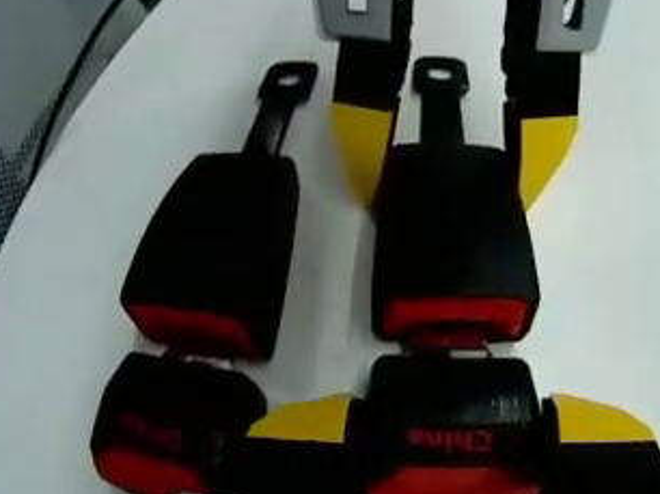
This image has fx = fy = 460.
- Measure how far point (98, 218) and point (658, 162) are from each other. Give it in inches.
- 11.1 inches
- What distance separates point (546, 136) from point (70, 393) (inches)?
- 8.5 inches
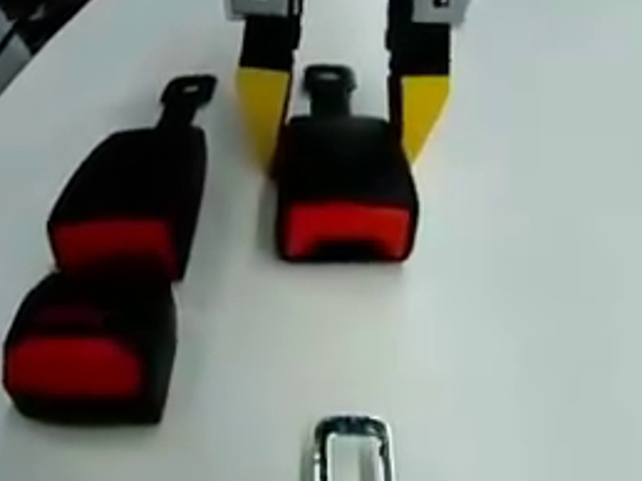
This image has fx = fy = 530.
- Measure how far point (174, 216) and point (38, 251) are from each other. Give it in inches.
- 3.0 inches
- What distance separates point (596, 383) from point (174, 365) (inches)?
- 6.2 inches
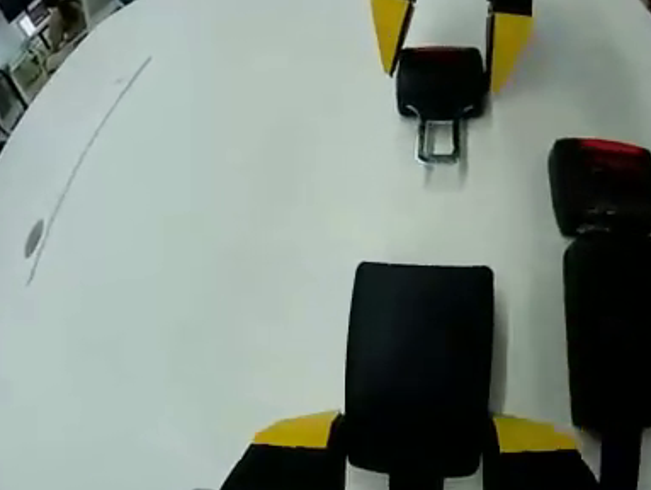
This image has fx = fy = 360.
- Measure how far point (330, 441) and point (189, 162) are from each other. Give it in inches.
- 8.2 inches
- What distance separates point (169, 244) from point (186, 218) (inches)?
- 0.7 inches
